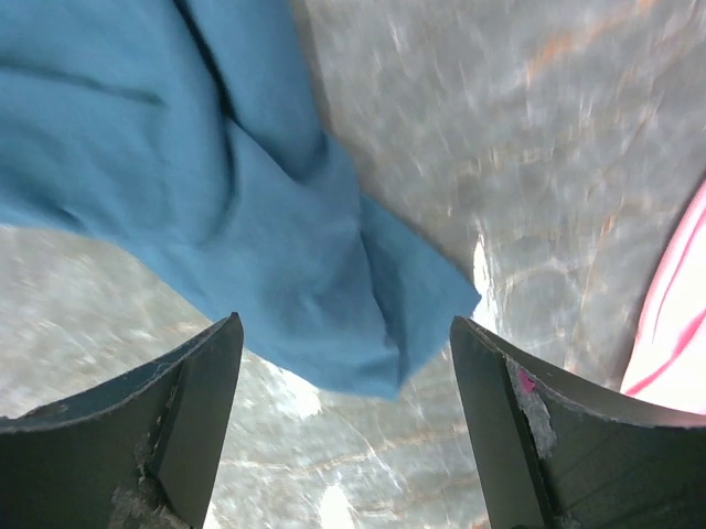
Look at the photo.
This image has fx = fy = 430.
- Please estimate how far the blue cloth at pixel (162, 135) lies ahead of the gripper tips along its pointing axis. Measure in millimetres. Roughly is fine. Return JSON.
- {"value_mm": 116}
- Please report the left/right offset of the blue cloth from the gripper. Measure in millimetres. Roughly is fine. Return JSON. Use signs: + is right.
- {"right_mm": -95}
